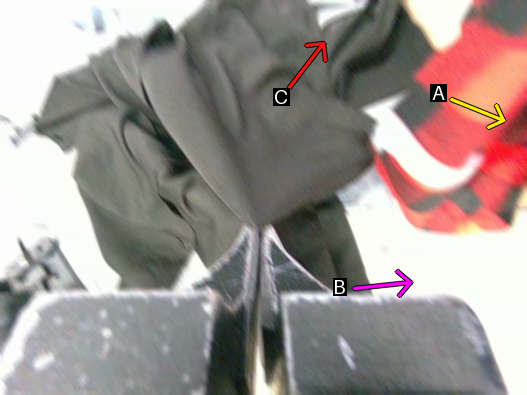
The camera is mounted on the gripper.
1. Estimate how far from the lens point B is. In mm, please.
The depth is 311 mm.
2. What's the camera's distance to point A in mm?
Roughly 133 mm from the viewpoint.
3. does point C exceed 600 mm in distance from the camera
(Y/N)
N
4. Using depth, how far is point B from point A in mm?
Close to 216 mm.
